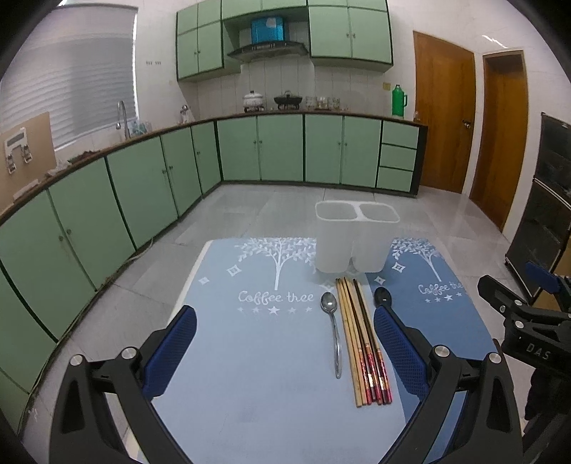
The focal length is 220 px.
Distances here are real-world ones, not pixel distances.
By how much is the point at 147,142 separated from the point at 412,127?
2.187 meters

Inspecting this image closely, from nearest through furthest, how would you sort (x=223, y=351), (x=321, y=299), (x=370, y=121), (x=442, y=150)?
1. (x=223, y=351)
2. (x=321, y=299)
3. (x=370, y=121)
4. (x=442, y=150)

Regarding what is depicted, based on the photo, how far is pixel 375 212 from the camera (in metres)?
0.396

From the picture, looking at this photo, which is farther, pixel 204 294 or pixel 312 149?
pixel 312 149

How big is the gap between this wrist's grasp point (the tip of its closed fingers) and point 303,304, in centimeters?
24.1

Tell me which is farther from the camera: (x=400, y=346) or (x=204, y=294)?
(x=204, y=294)

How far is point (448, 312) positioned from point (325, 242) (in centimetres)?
27.6

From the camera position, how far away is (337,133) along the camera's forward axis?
1809mm

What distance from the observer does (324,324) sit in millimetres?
324

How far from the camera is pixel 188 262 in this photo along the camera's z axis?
1257 mm

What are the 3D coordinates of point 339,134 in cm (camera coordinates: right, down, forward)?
(49.5, -100.3, 180.9)

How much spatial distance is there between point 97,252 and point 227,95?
2.334m

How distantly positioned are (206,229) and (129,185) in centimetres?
67.0

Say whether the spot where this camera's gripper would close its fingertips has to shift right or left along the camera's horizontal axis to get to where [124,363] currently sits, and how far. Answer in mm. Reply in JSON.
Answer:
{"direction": "left", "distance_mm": 58}

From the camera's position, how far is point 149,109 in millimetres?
1590

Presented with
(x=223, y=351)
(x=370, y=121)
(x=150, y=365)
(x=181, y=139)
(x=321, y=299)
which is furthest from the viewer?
(x=370, y=121)

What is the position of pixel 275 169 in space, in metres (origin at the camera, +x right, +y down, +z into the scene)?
(-0.107, -0.751, 2.168)

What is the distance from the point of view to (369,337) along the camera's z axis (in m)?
0.294

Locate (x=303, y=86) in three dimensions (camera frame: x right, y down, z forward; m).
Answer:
(0.203, -1.779, 2.027)

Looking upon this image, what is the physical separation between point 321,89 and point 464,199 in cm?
222.4

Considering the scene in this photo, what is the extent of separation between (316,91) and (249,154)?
108.1 cm

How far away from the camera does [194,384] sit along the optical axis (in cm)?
23.8

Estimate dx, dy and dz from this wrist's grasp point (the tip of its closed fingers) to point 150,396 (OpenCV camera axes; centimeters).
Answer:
(-5.0, 2.2, -7.7)

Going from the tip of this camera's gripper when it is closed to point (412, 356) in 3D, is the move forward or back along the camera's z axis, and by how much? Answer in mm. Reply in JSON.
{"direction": "back", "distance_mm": 64}

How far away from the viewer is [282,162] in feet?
6.902

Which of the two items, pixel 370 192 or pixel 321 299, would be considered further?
pixel 370 192

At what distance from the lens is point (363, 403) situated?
0.209 meters
